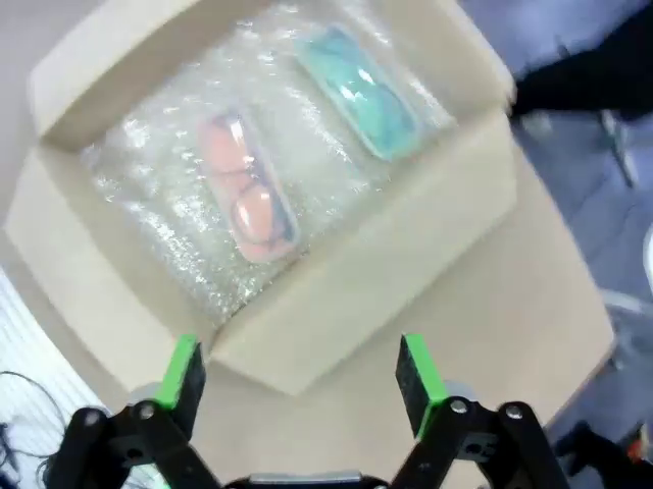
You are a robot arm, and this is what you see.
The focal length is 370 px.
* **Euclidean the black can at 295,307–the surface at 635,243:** Black can not visible.
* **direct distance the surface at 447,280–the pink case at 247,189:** 9.5 inches.
